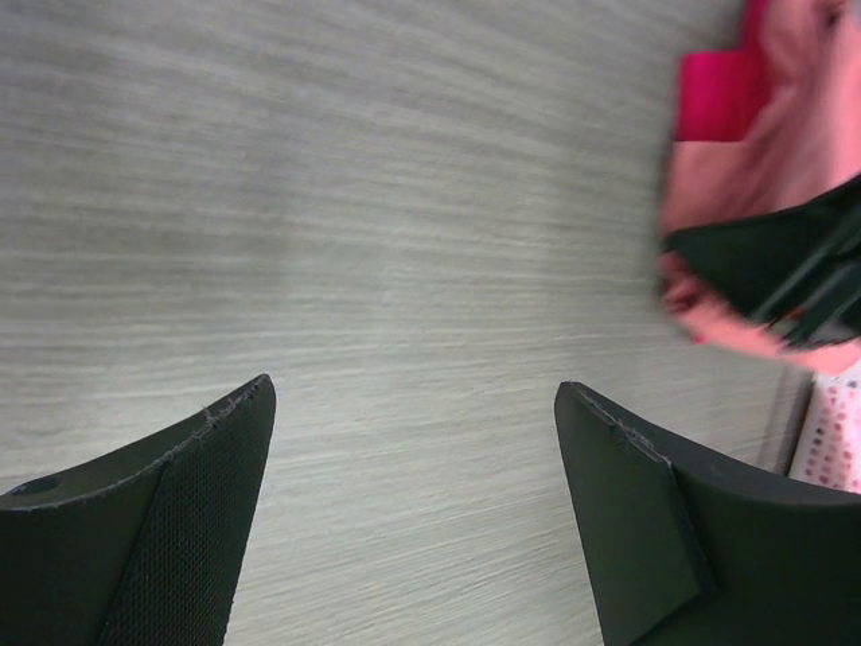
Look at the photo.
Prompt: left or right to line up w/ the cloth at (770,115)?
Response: right

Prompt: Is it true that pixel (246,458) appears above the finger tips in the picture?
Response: no

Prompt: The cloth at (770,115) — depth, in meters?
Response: 0.310

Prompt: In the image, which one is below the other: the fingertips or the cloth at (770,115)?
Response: the fingertips

